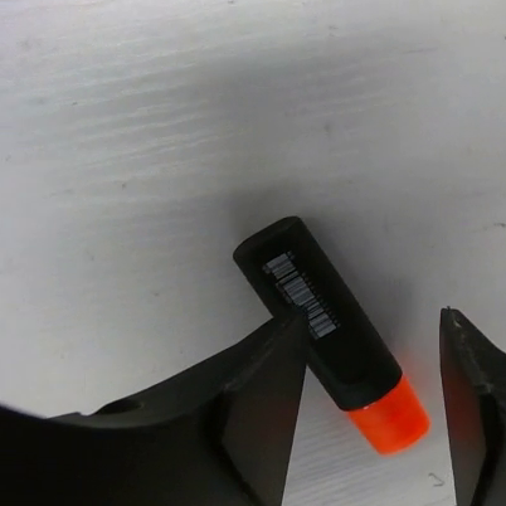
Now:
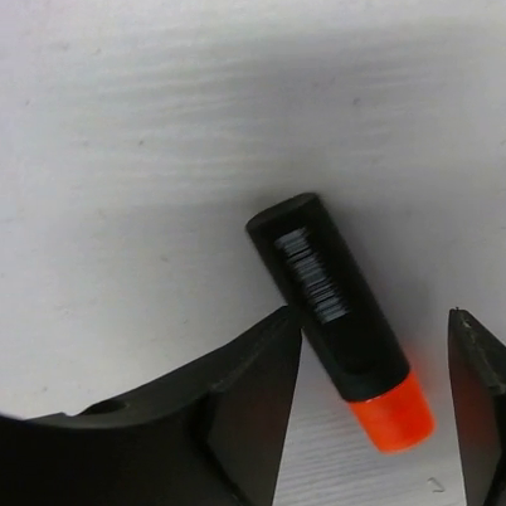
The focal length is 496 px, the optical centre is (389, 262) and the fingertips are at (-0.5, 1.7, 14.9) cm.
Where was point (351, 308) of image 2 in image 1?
[341, 322]
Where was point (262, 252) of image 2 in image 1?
[251, 278]
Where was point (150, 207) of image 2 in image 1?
[138, 242]
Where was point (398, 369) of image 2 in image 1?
[390, 375]
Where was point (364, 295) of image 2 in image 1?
[352, 309]
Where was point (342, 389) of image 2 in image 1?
[339, 399]
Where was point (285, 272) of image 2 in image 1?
[275, 294]
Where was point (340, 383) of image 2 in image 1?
[336, 393]
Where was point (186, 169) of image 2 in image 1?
[170, 205]
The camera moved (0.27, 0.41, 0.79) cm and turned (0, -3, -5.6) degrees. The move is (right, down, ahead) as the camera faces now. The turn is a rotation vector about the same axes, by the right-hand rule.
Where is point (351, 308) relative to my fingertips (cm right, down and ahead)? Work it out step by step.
In image 1: (341, 322)
Lens distortion: small
With the camera's turn undone = (341, 322) rotated by (0, 3, 5.6) degrees = (361, 318)
Parallax in x = 361 - 351 = 10 px
Pixels from centre = 361 - 389 = -28 px
Depth = (focal length * move right - pixels from centre * move ahead) / parallax = (496 * 0.27 - (-28) * 0.79) / 10 = (133.92 - (-22.12)) / 10 = 156.04 / 10 = 15.6 cm
Right of the camera = (x - centre x) * depth / focal length = (351 - 389) * 15.6 / 496 = -1.2 cm
Down from the camera = (y - centre y) * depth / focal length = (308 - 262) * 15.6 / 496 = 1.4 cm
Offset = (right, down, depth) - fingertips = (-1.2, 1.4, 15.6) - (-0.5, 1.7, 14.9) = (-0.7, -0.3, 0.7) cm
Is that point where the fingertips would close? maybe
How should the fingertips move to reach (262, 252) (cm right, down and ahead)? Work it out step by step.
In image 1: (251, 278)
Lens distortion: small
With the camera's turn undone = (251, 278) rotated by (0, 3, 5.6) degrees = (278, 266)
Parallax in x = 278 - 262 = 16 px
Pixels from centre = 278 - 389 = -111 px
Depth = (focal length * move right - pixels from centre * move ahead) / parallax = (496 * 0.27 - (-111) * 0.79) / 16 = (133.92 - (-87.69)) / 16 = 221.61 / 16 = 13.9 cm
Right of the camera = (x - centre x) * depth / focal length = (262 - 389) * 13.9 / 496 = -3.6 cm
Down from the camera = (y - centre y) * depth / focal length = (252 - 262) * 13.9 / 496 = -0.3 cm
Offset = (right, down, depth) - fingertips = (-3.6, -0.3, 13.9) - (-0.5, 1.7, 14.9) = (-3.1, -2.0, -1.0) cm
Is that point where the fingertips would close? no
